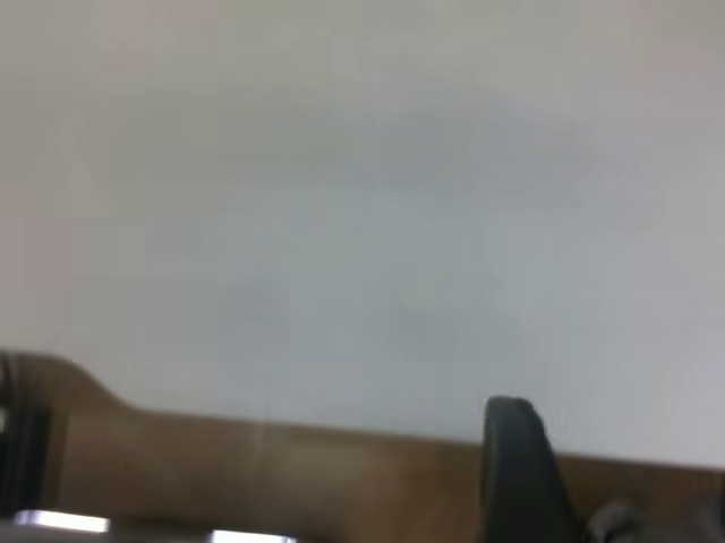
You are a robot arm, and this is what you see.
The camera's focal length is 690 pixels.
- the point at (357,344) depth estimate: 39.3 cm
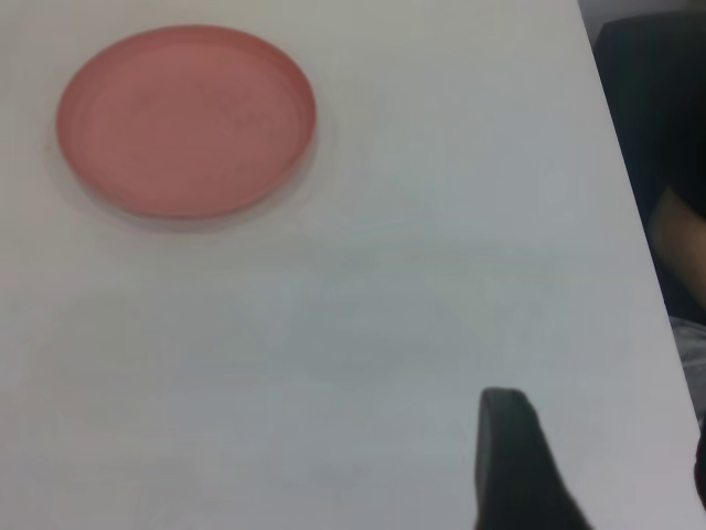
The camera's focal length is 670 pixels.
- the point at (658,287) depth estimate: 50.1 cm
